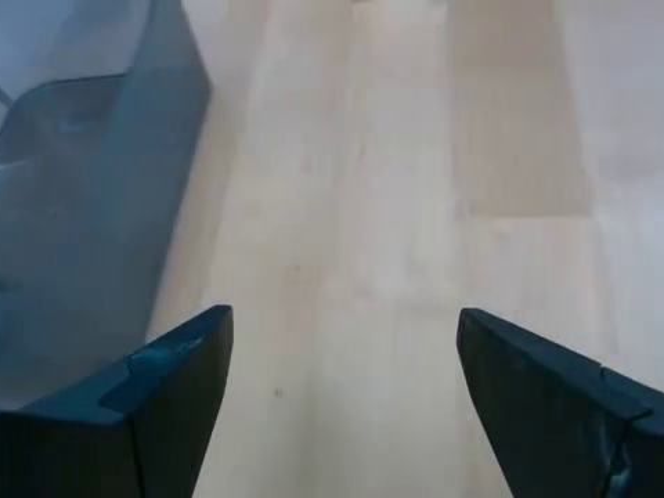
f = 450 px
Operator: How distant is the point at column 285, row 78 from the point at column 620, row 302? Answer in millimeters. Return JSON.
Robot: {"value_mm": 170}
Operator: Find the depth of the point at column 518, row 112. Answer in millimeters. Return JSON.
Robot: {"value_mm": 188}
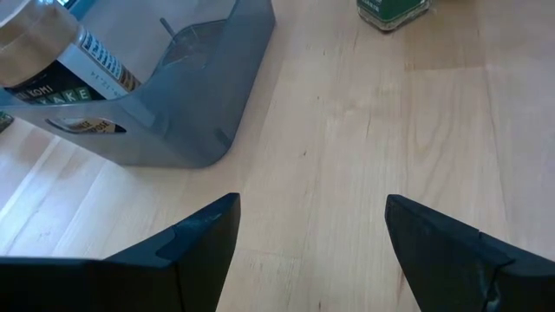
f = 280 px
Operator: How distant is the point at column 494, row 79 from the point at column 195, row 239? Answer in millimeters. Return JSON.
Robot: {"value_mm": 196}
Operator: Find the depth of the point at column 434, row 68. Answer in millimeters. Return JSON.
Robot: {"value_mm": 189}
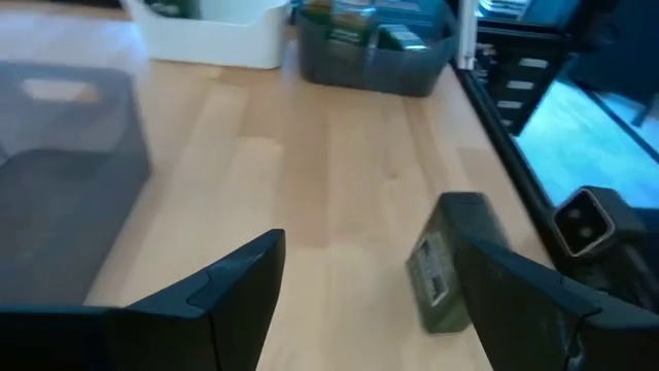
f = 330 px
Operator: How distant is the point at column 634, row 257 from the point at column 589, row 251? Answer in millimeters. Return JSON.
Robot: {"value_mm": 26}
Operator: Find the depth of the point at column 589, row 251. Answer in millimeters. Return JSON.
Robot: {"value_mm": 253}
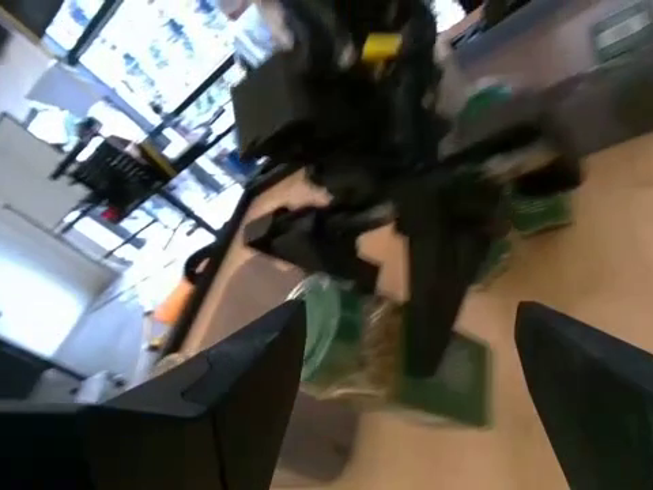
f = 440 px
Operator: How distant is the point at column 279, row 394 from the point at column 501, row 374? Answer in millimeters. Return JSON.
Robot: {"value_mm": 219}
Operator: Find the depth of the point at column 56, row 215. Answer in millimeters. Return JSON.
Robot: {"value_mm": 3027}
